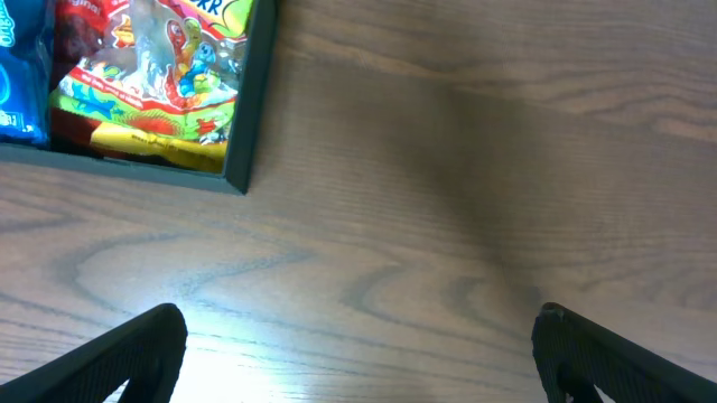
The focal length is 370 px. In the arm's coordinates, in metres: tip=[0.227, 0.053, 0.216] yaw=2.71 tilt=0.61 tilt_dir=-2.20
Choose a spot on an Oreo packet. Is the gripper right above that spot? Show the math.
Oreo packet: pixel (26, 59)
Spot straight below the gripper: (320, 283)
Error right in the picture: about -0.197 m
Error up in the picture: about 0.145 m
Picture right, in the arm's axes = (cos(yaw), sin(yaw)) = (cos(2.71), sin(2.71)) = (-0.908, 0.418)
Picture up, in the arm's axes = (-sin(yaw), cos(yaw)) = (-0.418, -0.908)
Move = error right * picture right + error up * picture up = -0.197 * (-0.908, 0.418) + 0.145 * (-0.418, -0.908) = (0.118, -0.214) m
Goal = tip + move = (0.227, 0.053) + (0.118, -0.214) = (0.345, -0.161) m
Length of the move = sqrt(0.118^2 + (-0.214)^2) = 0.244 m
Lined up (within 0.02 m)? 0.244 >= 0.02, so no
